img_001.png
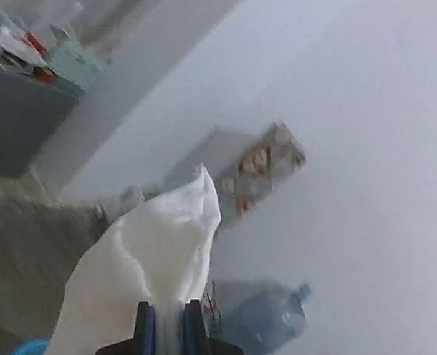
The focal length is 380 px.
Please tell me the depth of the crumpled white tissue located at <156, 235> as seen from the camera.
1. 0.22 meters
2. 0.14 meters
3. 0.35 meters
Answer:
2.
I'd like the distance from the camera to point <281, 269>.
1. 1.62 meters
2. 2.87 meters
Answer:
1.
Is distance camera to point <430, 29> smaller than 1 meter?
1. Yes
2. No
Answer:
2.
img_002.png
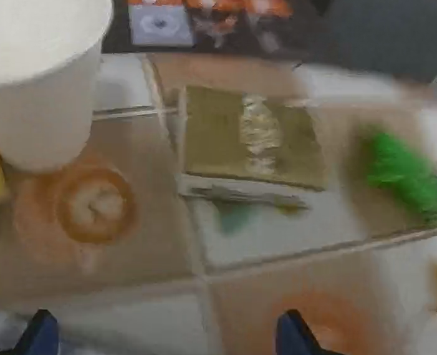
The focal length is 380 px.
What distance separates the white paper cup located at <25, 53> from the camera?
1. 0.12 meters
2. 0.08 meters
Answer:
1.
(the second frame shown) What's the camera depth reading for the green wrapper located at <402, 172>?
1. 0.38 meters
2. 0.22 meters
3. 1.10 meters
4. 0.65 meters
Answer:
2.
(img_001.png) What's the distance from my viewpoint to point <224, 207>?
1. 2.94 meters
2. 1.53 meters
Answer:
2.
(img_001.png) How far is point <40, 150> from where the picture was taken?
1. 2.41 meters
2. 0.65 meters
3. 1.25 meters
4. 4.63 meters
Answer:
3.
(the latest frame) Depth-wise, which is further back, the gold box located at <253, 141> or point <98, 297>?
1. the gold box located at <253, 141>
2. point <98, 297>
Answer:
1.
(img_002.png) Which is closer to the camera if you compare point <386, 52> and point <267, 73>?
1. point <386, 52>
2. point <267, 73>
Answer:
2.
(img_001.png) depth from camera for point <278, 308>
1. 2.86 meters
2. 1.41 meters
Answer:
2.
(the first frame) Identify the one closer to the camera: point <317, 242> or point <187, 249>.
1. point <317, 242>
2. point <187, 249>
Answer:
2.
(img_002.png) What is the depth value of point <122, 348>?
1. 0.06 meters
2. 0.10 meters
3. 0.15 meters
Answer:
3.
